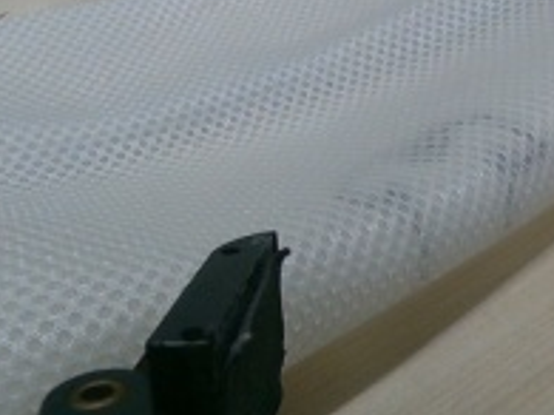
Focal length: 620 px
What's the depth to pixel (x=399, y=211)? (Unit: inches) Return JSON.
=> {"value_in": 6.2}
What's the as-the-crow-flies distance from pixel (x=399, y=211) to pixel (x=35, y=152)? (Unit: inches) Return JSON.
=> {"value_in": 4.8}
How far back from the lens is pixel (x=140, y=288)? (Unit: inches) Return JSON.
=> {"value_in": 5.6}
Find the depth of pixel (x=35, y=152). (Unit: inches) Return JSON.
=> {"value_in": 8.4}
